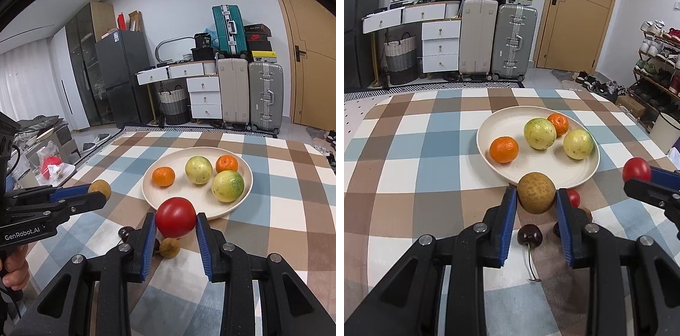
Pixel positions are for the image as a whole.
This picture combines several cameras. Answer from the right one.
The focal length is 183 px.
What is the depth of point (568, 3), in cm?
185.6
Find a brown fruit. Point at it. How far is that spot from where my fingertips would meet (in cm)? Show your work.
Where the fingertips would meet: pixel (535, 193), depth ~ 13.1 cm
Brown fruit: pixel (536, 192), depth ~ 12.7 cm
Forward = object depth - fingertip depth = 12.7 - 13.1 = -0.4 cm
Right of the fingertips ~ 0.0 cm
Down from the fingertips ~ -0.1 cm
Distance = sqrt(forward**2 + right**2 + down**2) = sqrt((-0.4)**2 + 0.0**2 + (-0.1)**2) = 0.4 cm
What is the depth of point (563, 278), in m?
0.180
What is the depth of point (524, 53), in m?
1.676
